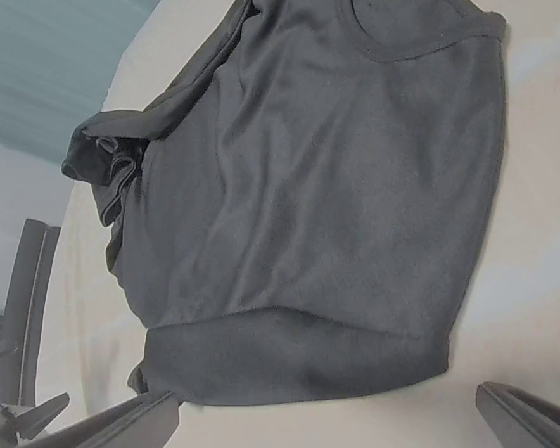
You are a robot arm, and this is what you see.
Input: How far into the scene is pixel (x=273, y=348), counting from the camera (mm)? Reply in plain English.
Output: The depth of pixel (x=273, y=348) is 142 mm.
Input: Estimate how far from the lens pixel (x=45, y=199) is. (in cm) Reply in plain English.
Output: From the viewpoint of this photo, pixel (x=45, y=199) is 218 cm away.
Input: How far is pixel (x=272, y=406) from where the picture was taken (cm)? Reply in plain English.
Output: From where the picture was taken, pixel (x=272, y=406) is about 15 cm away.
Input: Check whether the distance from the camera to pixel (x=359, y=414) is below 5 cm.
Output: no
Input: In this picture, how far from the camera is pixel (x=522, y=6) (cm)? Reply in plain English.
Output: In this image, the depth of pixel (x=522, y=6) is roughly 11 cm.
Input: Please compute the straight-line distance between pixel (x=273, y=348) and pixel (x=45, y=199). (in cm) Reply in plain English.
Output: Taking depth into account, pixel (x=273, y=348) and pixel (x=45, y=199) are 270 cm apart.
